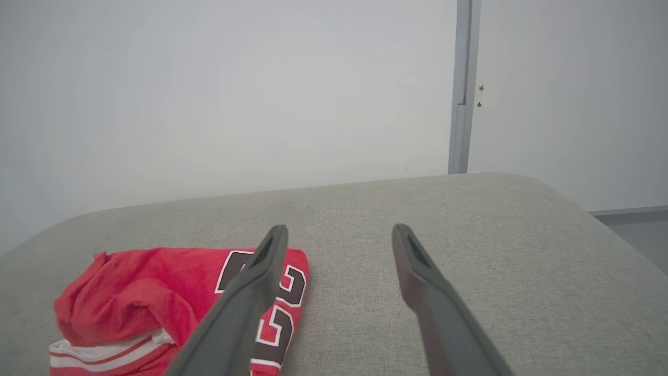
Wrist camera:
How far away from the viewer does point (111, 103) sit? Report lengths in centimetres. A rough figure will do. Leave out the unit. 63
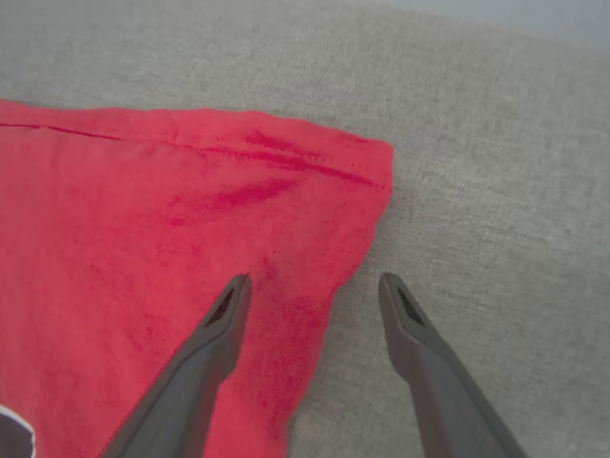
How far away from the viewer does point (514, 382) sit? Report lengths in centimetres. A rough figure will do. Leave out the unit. 9
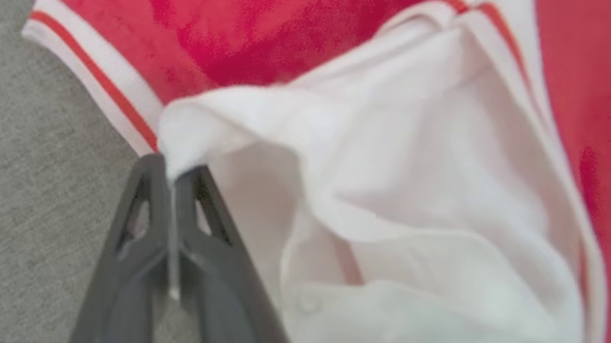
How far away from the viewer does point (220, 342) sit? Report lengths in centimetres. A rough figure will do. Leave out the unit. 7
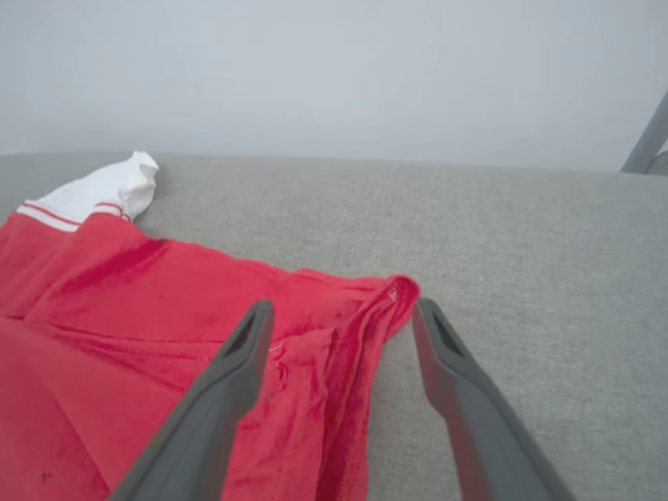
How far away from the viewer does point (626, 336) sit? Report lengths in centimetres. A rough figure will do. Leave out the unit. 19
